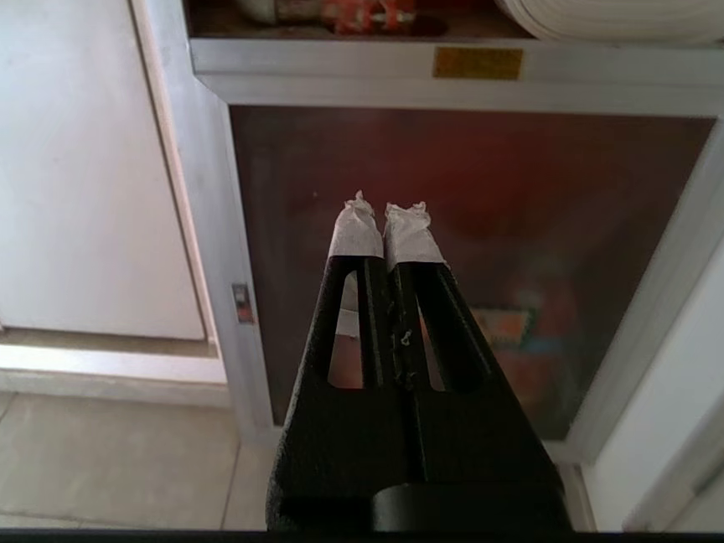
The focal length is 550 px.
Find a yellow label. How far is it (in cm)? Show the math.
Location: (479, 64)
Edge pixels: (433, 62), (520, 64)
Span in pixels = sqrt((520 - 433)^2 + (64 - 62)^2) = 87 px
Actual span ≈ 9.3 cm
Depth = focal length * actual span / span in pixels = 550 * 9.3 / 87 = 58.8 cm
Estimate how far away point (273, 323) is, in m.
0.888
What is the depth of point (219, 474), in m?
1.239
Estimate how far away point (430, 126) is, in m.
0.643
